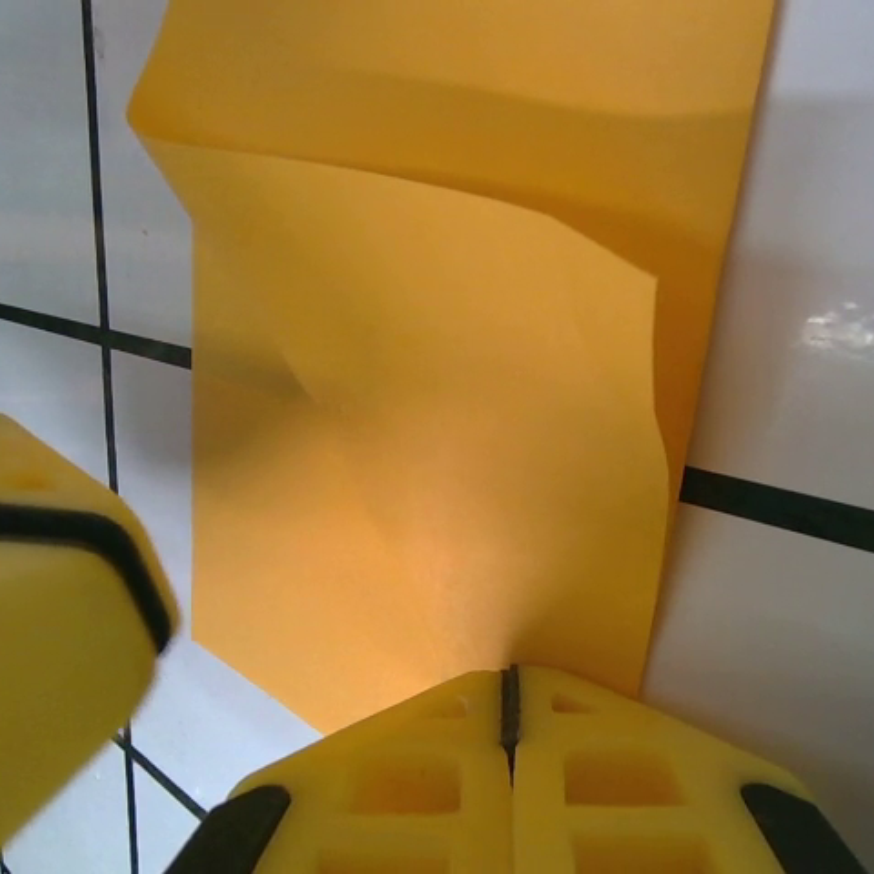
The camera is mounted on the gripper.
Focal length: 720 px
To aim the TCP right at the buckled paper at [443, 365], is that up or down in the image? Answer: Up.
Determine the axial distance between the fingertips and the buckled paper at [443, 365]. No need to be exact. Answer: 18 millimetres.
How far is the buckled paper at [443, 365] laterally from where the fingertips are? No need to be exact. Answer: 9 millimetres left.
